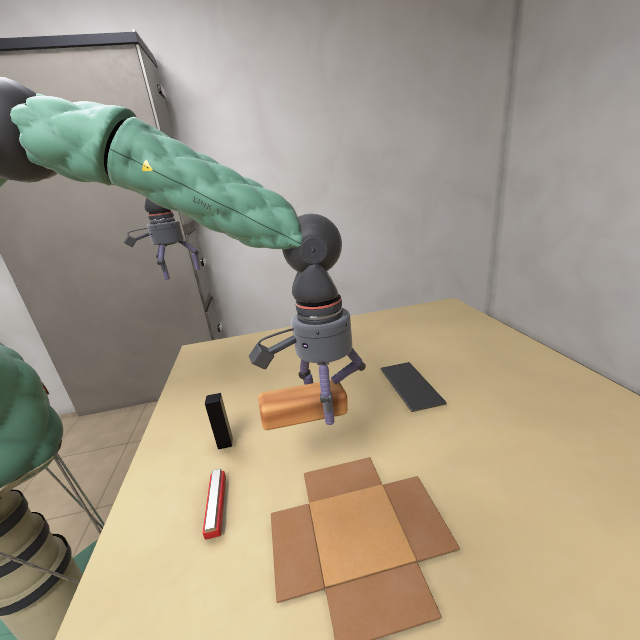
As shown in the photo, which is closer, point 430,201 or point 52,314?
point 52,314

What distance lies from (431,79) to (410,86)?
15.1 cm

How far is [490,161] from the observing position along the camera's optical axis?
8.087 feet

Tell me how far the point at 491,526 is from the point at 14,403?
0.851 m

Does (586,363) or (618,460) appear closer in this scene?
(618,460)

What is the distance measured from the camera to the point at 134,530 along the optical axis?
1.661 ft

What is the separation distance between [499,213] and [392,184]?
93.2 centimetres

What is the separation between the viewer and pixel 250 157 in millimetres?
2151

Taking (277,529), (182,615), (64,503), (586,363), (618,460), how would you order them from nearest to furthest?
(182,615) < (277,529) < (618,460) < (64,503) < (586,363)

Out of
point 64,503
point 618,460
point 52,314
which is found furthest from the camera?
point 52,314

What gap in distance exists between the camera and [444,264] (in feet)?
8.850

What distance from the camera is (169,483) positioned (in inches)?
22.93

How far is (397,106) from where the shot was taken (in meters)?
2.210

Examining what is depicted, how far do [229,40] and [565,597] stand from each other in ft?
8.508

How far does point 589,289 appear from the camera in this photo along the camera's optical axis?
6.537 feet

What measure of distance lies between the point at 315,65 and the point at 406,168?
870 millimetres

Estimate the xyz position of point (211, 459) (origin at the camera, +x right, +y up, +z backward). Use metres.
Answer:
(-0.204, -0.263, -0.624)

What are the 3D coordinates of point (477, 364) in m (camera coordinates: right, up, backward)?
(0.391, -0.110, -0.822)

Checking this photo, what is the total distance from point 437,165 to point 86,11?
7.362 feet

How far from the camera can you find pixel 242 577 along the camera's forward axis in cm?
42.8

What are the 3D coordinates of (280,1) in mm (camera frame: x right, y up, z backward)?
(-226, 1821, -1896)

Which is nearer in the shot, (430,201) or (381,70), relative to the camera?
(381,70)

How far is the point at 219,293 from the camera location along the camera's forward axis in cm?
243.0
